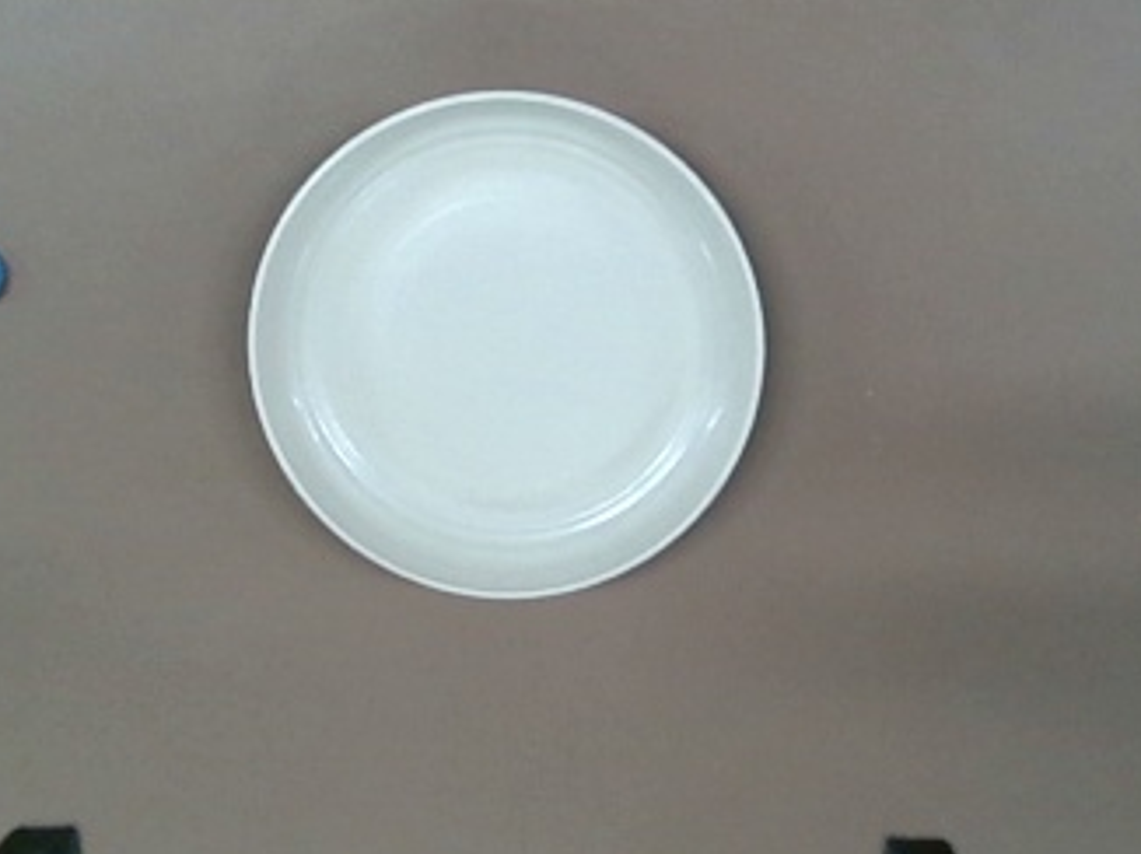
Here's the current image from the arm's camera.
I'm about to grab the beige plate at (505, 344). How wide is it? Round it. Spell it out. Eight inches
